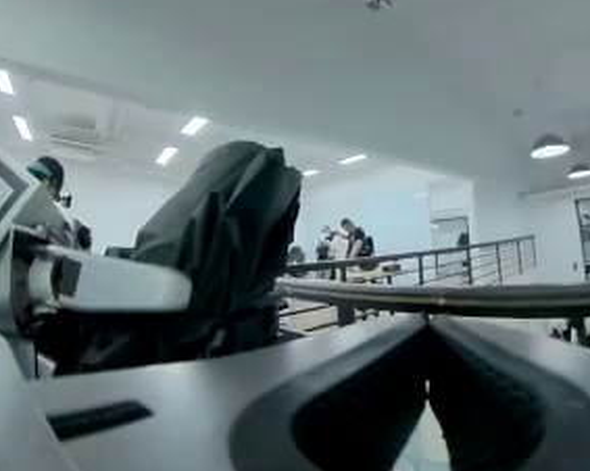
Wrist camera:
Input: need distance pixel (447, 57) to pixel (505, 44)
[feet]
Output: 2.7 feet
Input: need distance pixel (424, 221) to pixel (349, 201)
[feet]
Output: 5.5 feet
Input: need distance pixel (588, 255) to pixel (351, 69)
[feet]
Output: 20.8 feet
Input: Which has the larger distance to the camera, pixel (349, 201) or pixel (424, 221)?
Output: pixel (349, 201)
Input: What's the camera depth reading for pixel (447, 57)? [feet]
Output: 10.8 feet
Input: Which is closer to the camera if you compare pixel (505, 44) and pixel (257, 315)?
Output: pixel (257, 315)
